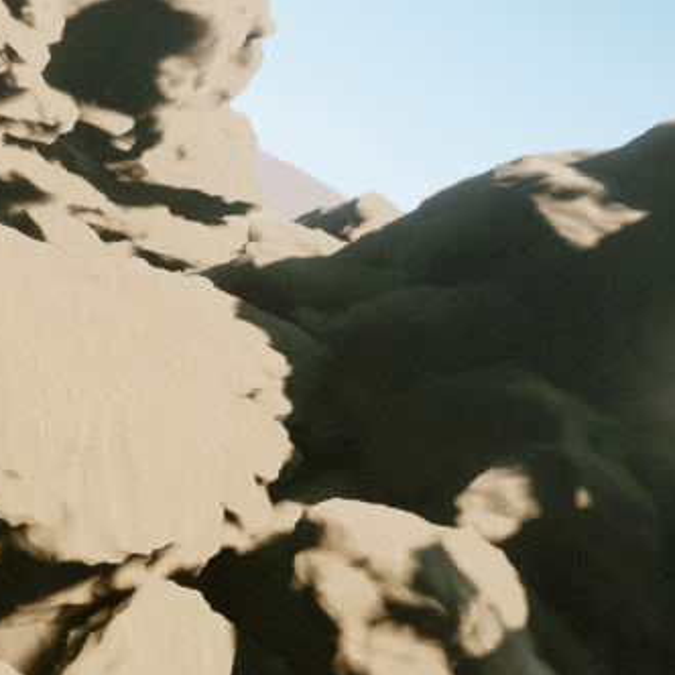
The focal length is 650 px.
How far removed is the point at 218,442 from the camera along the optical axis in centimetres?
2971

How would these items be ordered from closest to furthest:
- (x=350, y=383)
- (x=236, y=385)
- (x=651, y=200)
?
(x=236, y=385), (x=350, y=383), (x=651, y=200)

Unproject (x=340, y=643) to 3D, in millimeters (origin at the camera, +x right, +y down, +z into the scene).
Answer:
(-69, 11216, 25155)

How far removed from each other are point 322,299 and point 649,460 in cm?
2488

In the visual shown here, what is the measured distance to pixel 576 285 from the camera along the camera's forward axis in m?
42.9

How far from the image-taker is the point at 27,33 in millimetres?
61348

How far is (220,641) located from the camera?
24.2 meters

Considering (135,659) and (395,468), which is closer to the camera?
(135,659)

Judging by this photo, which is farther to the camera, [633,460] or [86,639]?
[633,460]

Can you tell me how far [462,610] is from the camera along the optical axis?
26072 mm

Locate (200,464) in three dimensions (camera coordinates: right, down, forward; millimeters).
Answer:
(-6117, 5461, 28315)

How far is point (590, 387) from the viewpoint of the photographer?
42.4 meters

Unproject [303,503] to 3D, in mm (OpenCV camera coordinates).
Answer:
(-1882, 8183, 33309)

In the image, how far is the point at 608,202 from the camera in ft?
148

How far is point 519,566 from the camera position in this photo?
3031 cm

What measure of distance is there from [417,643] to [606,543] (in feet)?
34.0

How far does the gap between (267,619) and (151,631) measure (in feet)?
23.6

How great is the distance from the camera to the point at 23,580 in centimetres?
2360

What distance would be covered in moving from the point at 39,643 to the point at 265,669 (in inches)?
758

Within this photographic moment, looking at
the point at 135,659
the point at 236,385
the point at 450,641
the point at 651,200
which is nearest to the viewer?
the point at 135,659

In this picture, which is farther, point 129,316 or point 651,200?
point 651,200

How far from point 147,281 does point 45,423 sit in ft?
50.9

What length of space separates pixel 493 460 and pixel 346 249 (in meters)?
29.1
